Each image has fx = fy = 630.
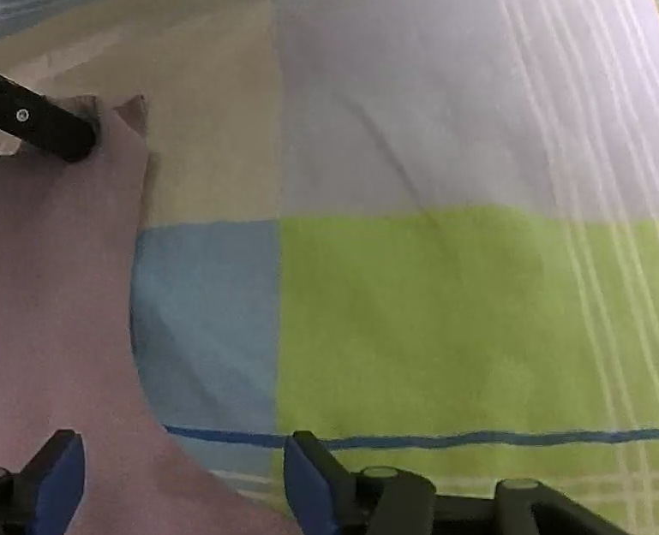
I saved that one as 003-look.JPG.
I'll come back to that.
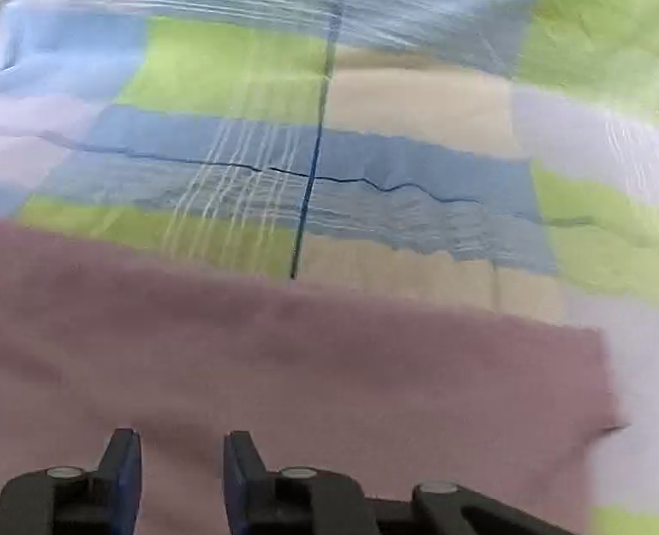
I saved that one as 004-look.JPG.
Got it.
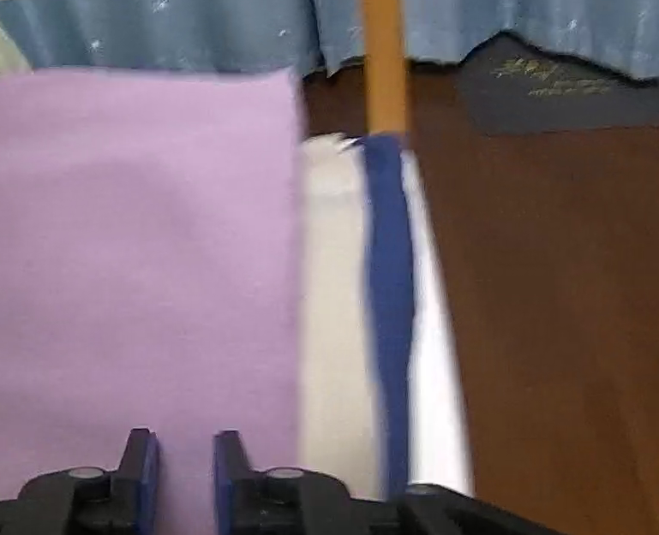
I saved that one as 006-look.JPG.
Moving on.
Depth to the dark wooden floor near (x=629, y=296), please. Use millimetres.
1004 millimeters
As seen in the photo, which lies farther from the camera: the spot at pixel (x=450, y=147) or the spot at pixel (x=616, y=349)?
the spot at pixel (x=450, y=147)
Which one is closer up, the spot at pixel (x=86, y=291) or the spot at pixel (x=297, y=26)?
the spot at pixel (x=86, y=291)
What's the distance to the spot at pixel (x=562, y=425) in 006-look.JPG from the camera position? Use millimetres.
862 millimeters
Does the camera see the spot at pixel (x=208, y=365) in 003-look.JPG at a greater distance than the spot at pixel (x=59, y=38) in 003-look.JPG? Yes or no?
no
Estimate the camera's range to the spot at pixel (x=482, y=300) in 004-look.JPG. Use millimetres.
377 millimeters
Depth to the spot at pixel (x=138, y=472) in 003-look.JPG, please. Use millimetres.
160 millimeters
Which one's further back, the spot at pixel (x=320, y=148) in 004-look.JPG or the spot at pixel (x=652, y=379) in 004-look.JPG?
the spot at pixel (x=320, y=148) in 004-look.JPG
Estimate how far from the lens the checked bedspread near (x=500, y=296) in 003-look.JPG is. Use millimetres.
174 millimeters
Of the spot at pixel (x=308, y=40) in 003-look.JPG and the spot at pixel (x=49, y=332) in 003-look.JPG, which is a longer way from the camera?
the spot at pixel (x=308, y=40) in 003-look.JPG
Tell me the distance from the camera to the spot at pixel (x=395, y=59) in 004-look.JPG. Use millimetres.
556 millimeters
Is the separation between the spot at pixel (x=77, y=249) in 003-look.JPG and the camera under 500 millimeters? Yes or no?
yes
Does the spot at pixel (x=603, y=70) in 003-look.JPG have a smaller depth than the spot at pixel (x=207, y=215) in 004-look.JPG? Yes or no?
yes
